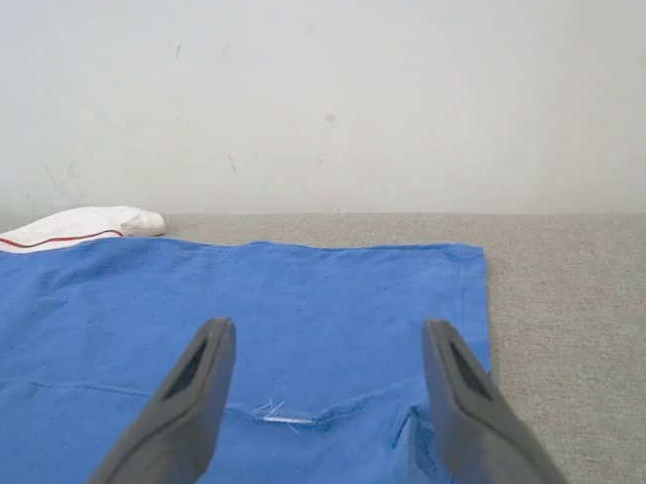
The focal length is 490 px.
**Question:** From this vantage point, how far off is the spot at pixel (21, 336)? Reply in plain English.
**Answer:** It's 30.6 cm away.

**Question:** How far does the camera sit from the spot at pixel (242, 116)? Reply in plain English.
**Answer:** I'd say 56.0 cm.

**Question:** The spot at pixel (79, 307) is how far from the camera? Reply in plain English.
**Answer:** Close to 32.9 cm.

